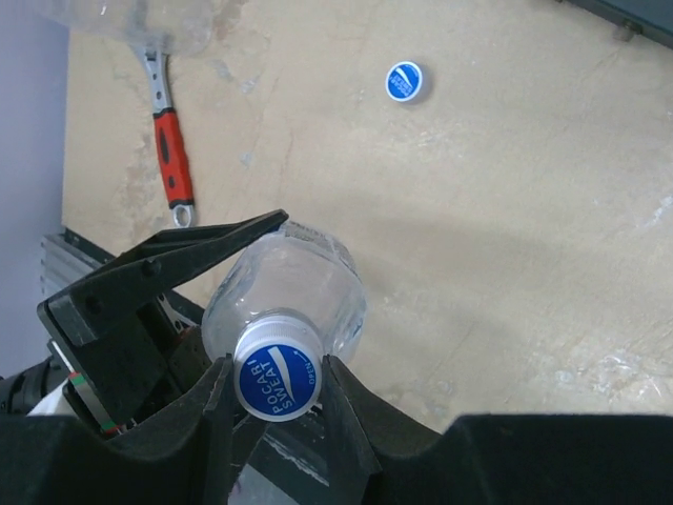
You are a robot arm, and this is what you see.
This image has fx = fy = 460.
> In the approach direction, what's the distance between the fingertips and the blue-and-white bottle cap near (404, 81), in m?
0.254
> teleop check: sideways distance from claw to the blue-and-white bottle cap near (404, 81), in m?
right 0.093
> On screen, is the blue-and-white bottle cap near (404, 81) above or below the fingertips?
above
